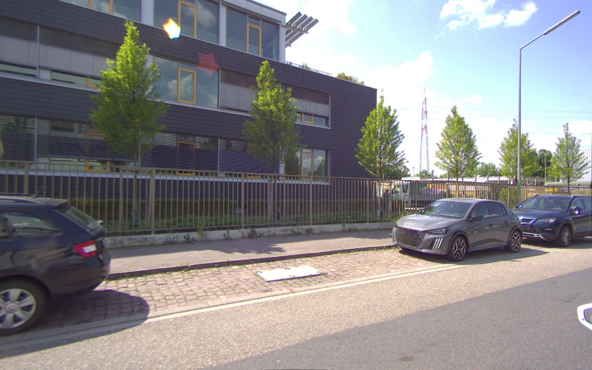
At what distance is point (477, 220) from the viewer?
7.74m

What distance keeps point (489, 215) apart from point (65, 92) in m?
16.9

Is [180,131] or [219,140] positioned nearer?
[180,131]

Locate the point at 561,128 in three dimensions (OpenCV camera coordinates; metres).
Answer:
(17.83, -3.83, 20.58)

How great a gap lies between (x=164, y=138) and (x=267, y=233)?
31.9 feet

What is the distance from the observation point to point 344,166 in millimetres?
22305

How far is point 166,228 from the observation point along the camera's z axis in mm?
8358

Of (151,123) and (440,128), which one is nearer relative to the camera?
(151,123)

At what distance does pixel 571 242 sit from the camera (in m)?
9.86

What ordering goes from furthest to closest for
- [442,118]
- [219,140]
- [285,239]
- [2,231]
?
[219,140] > [442,118] > [285,239] > [2,231]

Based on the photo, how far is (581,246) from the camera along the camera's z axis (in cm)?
884

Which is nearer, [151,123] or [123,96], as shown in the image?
[123,96]

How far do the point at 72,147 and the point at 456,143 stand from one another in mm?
18168

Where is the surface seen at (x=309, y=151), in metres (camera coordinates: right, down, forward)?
(0.79, -2.38, 20.98)

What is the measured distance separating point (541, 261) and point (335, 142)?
53.0ft

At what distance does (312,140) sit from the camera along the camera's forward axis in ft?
67.9

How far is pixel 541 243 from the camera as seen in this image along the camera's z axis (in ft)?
31.1

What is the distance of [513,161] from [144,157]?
20184 millimetres

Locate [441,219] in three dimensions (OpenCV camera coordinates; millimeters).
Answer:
(3445, 757, 7273)

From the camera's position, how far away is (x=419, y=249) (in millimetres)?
8150

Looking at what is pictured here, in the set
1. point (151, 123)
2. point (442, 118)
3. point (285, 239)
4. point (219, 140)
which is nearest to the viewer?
point (285, 239)

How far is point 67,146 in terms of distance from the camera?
1367cm

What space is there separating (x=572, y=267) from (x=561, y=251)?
6.99 ft
